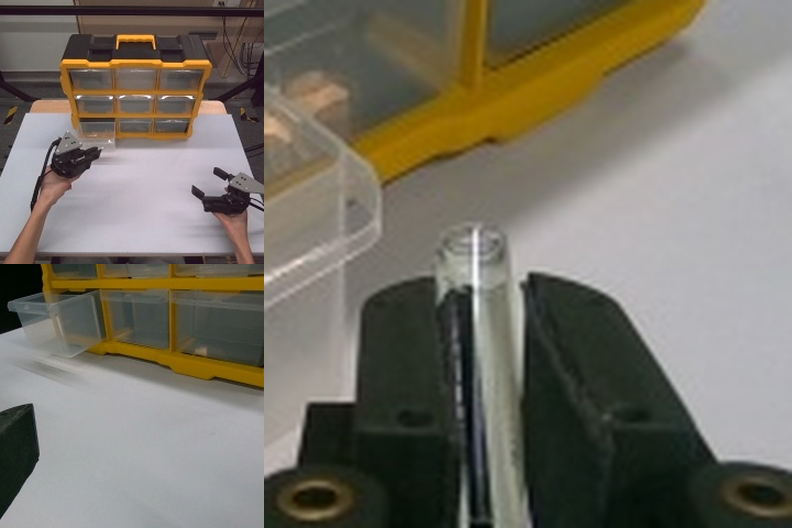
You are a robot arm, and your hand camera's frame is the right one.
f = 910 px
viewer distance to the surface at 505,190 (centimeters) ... 34.0
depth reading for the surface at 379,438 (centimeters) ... 7.3
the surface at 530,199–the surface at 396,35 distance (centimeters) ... 7.8
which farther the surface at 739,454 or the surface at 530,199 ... surface at 530,199
